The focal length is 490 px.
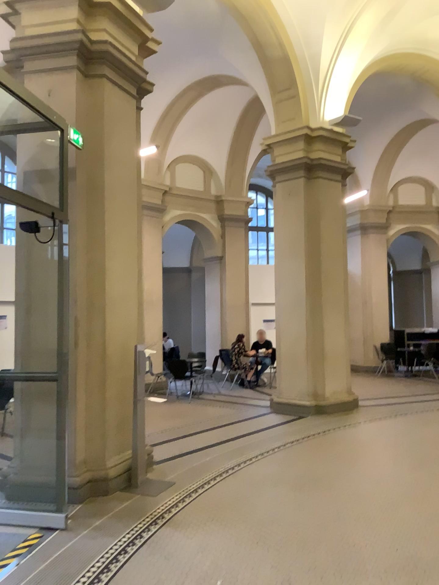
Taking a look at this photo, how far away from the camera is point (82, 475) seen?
4398 millimetres

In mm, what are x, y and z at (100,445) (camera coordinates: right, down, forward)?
(-1132, 1463, 4613)

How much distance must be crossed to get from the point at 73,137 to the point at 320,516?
12.7ft

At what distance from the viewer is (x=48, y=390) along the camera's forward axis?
14.7 ft

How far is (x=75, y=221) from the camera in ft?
14.9

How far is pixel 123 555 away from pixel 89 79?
4.11 metres

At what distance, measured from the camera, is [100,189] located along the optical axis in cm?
482

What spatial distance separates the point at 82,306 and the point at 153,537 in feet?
6.93

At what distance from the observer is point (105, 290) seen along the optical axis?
15.7 feet

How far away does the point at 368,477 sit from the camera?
4.67 metres

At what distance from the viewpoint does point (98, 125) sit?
4836 millimetres

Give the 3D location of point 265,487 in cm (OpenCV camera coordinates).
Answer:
(41, 180, 449)

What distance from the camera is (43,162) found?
454 cm

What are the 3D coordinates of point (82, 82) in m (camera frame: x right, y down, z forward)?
(-1.31, -1.98, 4.62)

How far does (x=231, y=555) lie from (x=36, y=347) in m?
2.49

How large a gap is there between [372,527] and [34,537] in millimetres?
2507

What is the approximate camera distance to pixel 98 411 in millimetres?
4652
